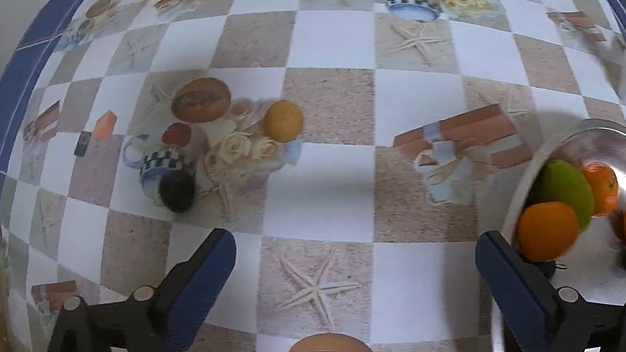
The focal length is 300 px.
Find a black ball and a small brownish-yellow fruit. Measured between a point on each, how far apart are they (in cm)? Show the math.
Black ball: at (178, 183), depth ≈ 15.9 cm
Small brownish-yellow fruit: at (284, 120), depth ≈ 17.8 cm
Difference across the image ≈ 7.7 cm
Depth difference = 17.8 - 15.9 = 1.9 cm
Straight-line distance = √(difference across the image² + depth difference²) = √(7.7² + 1.9²) = 7.9 cm
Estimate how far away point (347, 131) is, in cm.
19.6
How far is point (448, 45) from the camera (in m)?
0.227
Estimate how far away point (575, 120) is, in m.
0.205
